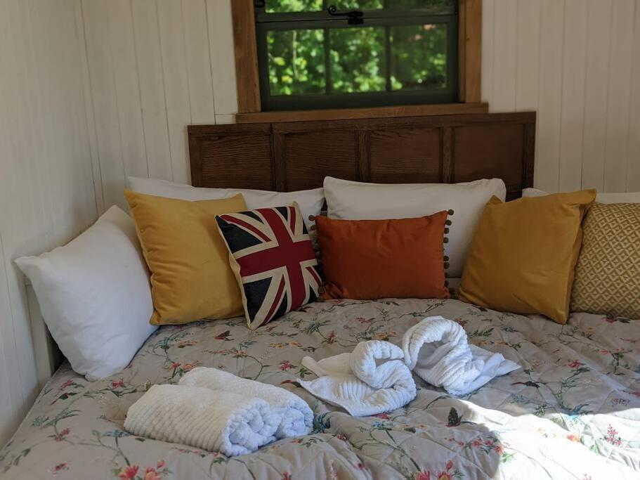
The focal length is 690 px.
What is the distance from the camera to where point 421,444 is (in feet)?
4.92

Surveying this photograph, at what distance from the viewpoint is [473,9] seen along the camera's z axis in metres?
2.91

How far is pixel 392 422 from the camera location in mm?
1636

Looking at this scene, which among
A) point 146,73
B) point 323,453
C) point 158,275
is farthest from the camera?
point 146,73

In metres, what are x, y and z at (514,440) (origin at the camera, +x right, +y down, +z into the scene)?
(0.42, 0.44, 1.51)

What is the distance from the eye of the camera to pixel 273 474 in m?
1.41

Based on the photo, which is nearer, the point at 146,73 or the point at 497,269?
the point at 497,269

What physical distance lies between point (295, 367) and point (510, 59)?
1738 mm

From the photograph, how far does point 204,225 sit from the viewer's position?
244 cm

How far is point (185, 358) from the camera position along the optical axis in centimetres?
209

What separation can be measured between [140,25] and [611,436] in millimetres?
2391

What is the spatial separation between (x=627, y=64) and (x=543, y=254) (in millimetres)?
1131

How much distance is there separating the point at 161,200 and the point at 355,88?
1.15 metres

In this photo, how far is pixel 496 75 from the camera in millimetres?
2973

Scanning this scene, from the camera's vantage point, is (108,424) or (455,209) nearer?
(108,424)

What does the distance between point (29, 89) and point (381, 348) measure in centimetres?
138

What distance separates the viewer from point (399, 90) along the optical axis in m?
3.11

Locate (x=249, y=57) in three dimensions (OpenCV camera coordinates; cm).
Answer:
(-30, -78, 296)

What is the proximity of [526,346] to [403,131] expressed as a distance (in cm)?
122

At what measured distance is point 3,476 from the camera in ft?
4.63

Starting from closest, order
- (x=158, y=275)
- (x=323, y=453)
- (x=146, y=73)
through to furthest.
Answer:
1. (x=323, y=453)
2. (x=158, y=275)
3. (x=146, y=73)

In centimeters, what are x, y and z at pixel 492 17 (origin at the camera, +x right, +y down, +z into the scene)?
(73, -95, 293)
